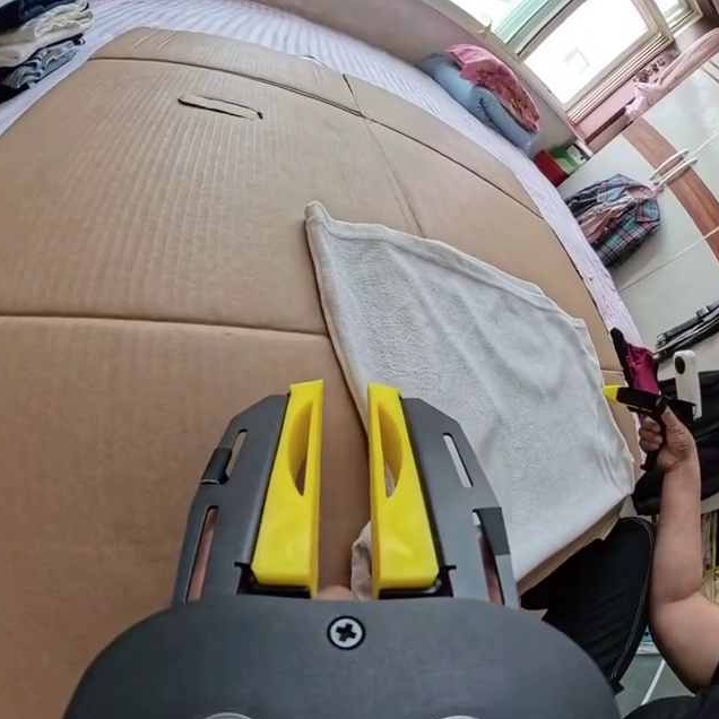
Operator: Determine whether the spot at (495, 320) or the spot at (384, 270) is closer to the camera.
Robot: The spot at (384, 270).
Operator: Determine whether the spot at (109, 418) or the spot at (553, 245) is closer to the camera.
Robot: The spot at (109, 418).
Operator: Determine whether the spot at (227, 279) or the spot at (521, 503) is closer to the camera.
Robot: The spot at (227, 279).
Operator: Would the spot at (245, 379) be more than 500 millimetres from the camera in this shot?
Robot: No.
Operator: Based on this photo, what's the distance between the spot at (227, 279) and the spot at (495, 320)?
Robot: Around 414 millimetres, point to point.
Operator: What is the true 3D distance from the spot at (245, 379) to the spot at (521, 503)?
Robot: approx 379 millimetres
